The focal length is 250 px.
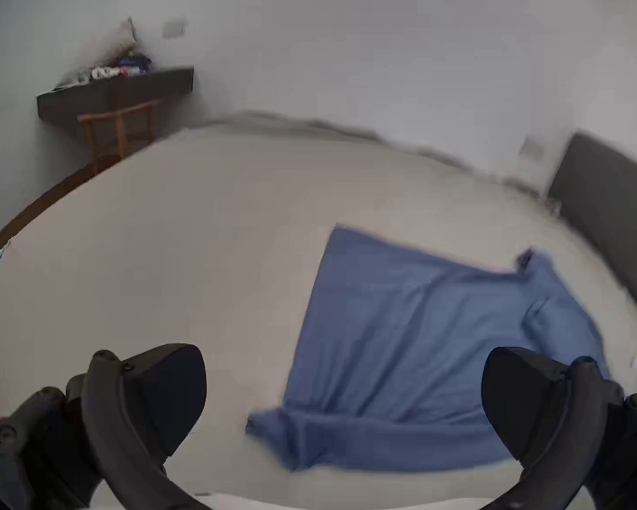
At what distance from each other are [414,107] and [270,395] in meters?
1.28

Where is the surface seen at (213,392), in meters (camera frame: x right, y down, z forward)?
(-0.121, 0.157, 0.248)

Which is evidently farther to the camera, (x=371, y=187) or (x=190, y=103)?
(x=190, y=103)

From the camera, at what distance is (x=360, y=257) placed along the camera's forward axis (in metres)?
0.45

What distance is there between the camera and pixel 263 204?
534 millimetres

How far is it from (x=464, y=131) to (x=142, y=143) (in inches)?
69.13

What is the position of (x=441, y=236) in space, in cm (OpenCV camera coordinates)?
(29.3, -3.9, 55.2)

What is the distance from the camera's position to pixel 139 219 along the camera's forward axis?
17.01 inches

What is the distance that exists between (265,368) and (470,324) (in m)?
0.33

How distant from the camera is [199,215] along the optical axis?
473 millimetres

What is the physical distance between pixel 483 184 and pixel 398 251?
83.1 cm

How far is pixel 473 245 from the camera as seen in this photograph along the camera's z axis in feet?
1.80

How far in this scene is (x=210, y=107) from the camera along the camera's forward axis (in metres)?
1.19

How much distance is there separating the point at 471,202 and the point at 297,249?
66.8cm

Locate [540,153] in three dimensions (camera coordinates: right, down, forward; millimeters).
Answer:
(1279, -561, 978)

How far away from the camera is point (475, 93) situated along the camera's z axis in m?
0.90

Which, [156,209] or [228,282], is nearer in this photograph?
[228,282]

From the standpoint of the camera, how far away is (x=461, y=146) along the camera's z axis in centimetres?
109.6

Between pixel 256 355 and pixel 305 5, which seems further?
pixel 305 5

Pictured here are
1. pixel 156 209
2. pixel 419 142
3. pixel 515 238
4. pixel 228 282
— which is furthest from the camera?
pixel 419 142

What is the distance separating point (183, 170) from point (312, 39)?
89.7cm

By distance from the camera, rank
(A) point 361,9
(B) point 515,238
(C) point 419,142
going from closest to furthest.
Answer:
(B) point 515,238, (A) point 361,9, (C) point 419,142

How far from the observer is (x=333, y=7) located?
76.7 cm
